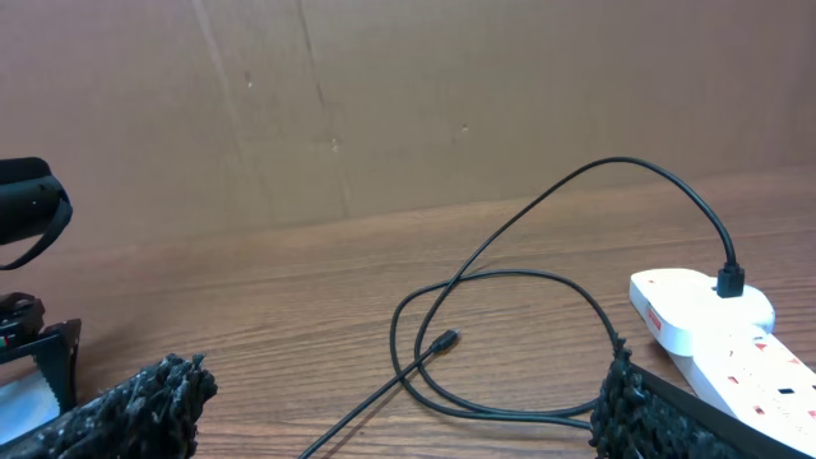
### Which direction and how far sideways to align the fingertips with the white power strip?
Right by 21.4 cm

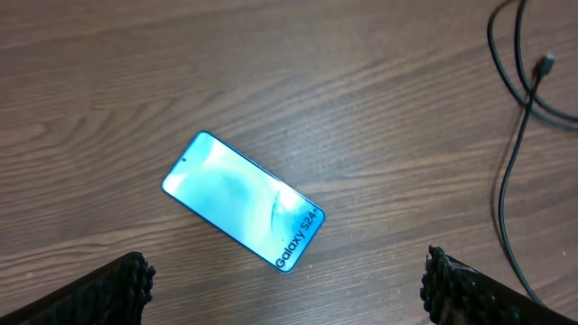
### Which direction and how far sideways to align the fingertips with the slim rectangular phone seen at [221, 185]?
Left by 6.8 cm

